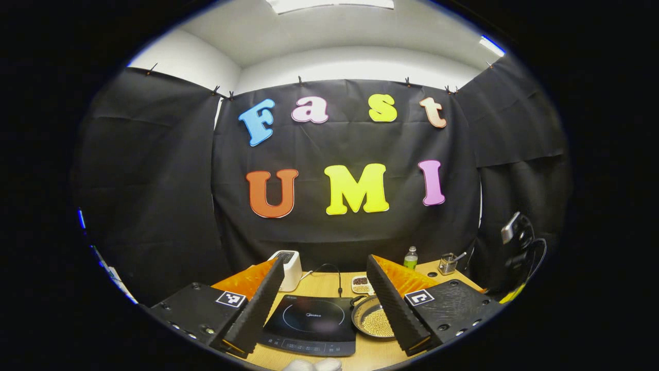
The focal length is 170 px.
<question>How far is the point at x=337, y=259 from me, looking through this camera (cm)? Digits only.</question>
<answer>79.1</answer>
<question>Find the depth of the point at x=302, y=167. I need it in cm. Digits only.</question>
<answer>83.5</answer>
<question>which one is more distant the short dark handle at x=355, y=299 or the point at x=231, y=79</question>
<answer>point at x=231, y=79</answer>
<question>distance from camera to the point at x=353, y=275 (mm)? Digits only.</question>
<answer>678</answer>
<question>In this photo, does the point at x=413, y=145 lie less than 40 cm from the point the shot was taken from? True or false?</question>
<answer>false</answer>
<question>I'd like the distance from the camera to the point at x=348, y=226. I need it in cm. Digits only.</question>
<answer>80.6</answer>
